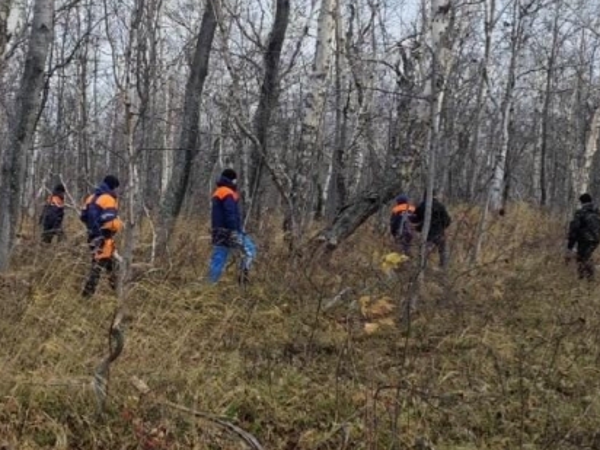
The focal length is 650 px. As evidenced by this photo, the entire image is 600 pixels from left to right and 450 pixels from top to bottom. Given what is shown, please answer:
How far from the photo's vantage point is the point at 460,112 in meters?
15.0

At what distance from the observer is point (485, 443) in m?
4.36

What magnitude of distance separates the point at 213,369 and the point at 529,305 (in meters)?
4.12

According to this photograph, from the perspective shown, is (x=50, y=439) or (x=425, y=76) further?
(x=425, y=76)

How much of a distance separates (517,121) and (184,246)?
24249 mm

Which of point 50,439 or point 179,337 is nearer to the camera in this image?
point 50,439

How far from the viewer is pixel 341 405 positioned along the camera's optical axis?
182 inches

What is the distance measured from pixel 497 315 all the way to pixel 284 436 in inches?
136

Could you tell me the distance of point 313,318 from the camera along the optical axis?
6362 mm

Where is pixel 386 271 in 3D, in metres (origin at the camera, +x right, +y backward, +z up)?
(0.87, -6.97, -0.47)

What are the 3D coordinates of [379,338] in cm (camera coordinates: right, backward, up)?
(70, -618, -103)

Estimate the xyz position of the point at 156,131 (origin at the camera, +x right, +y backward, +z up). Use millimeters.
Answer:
(-4786, -21042, 3101)

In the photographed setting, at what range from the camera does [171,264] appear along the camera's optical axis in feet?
23.4

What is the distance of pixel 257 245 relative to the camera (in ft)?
27.9

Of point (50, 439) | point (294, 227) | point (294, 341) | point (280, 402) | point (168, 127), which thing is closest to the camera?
point (50, 439)

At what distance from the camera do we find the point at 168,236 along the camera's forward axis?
8.44 metres

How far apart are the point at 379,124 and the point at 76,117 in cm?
986

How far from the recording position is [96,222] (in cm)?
679

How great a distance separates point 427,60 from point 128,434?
7841 millimetres

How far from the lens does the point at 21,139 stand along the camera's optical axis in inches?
249

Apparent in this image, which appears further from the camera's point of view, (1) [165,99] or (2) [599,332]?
(1) [165,99]

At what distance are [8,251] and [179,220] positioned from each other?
4.28 meters

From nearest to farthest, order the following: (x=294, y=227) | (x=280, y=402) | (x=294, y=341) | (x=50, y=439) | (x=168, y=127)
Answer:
(x=50, y=439)
(x=280, y=402)
(x=294, y=341)
(x=294, y=227)
(x=168, y=127)
